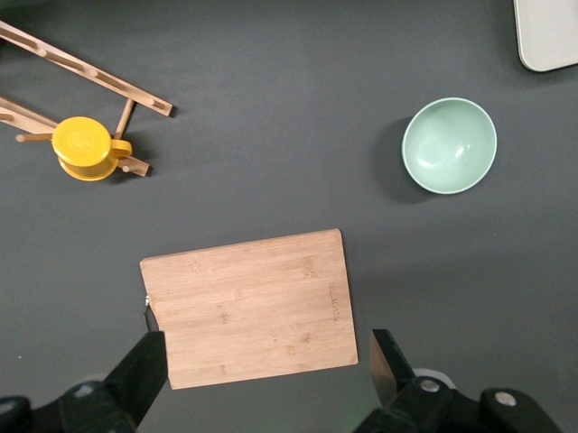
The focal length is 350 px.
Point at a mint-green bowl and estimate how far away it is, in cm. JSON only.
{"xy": [450, 140], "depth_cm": 53.6}
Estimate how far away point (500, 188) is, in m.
0.558
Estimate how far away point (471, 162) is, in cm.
52.4
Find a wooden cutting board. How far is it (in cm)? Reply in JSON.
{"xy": [251, 310], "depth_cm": 58.3}
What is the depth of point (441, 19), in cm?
51.6
